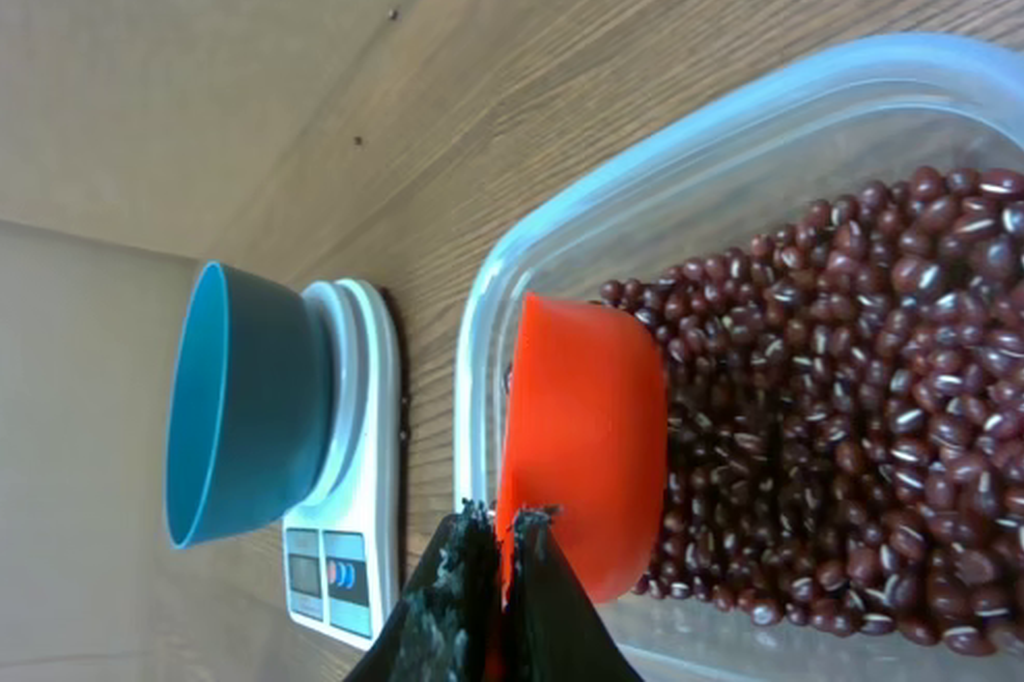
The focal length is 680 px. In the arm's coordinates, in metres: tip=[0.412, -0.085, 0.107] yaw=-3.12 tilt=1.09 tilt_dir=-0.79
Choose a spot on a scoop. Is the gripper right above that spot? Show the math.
Scoop: pixel (585, 436)
Going straight down, the gripper lands at: (845, 533)
Gap right in the image ≈ -0.007 m
Gap up in the image ≈ 0.017 m
Image right, in the arm's axes = (cos(yaw), sin(yaw)) = (cos(-3.12), sin(-3.12)) = (-1.000, -0.022)
Image up, in the arm's axes = (-sin(yaw), cos(yaw)) = (0.022, -1.000)
Move = gap right * image right + gap up * image up = -0.007 * (-1.000, -0.022) + 0.017 * (0.022, -1.000) = (0.007, -0.017) m
New position = tip + move = (0.412, -0.085) + (0.007, -0.017) = (0.419, -0.102) m
Length of the move = sqrt(0.007^2 + (-0.017)^2) = 0.018 m
Lined up (within 0.02 m)? 0.018 < 0.02, so yes
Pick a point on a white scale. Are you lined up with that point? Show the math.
White scale: pixel (340, 527)
Going straight down, the gripper lands at: (845, 533)
Gap right in the image ≈ -0.309 m
Gap up in the image ≈ -0.012 m
Image right, in the arm's axes = (cos(yaw), sin(yaw)) = (cos(-3.12), sin(-3.12)) = (-1.000, -0.022)
Image up, in the arm's axes = (-sin(yaw), cos(yaw)) = (0.022, -1.000)
Move = gap right * image right + gap up * image up = -0.309 * (-1.000, -0.022) + (-0.012) * (0.022, -1.000) = (0.309, 0.019) m
New position = tip + move = (0.412, -0.085) + (0.309, 0.019) = (0.721, -0.066) m
Length of the move = sqrt(0.309^2 + 0.019^2) = 0.310 m
Lined up (within 0.02 m)? 0.310 >= 0.02, so no
